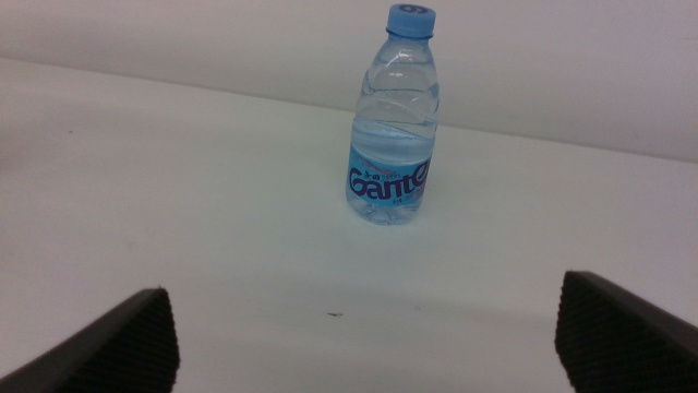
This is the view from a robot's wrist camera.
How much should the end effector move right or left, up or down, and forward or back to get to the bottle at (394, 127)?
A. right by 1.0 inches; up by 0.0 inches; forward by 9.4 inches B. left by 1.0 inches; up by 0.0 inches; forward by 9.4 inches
A.
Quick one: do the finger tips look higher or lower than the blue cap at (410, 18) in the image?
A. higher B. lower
B.
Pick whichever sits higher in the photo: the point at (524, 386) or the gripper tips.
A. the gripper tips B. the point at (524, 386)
A.
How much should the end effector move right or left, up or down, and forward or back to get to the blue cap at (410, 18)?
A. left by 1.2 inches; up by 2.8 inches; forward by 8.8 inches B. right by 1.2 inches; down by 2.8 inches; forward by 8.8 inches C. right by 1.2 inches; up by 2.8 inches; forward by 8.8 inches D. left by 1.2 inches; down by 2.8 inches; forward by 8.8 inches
C.
